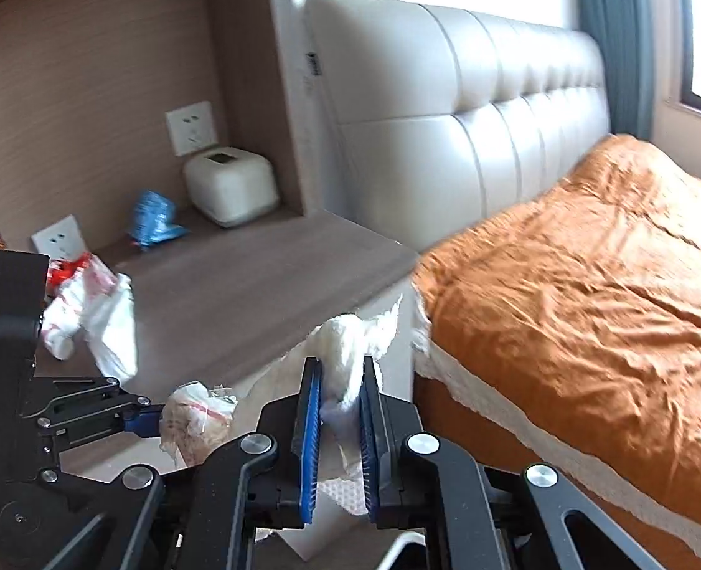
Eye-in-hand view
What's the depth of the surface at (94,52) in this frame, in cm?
Maybe 42.9 centimeters.

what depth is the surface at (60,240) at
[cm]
Estimated at 51.8 centimeters.

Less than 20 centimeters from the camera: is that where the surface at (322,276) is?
nope

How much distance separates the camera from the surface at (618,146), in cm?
The surface at (618,146) sits about 131.5 centimeters away.

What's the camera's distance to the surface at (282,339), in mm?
It's about 370 millimeters away.

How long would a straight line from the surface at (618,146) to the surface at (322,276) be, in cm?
Estimated: 161.7 centimeters.

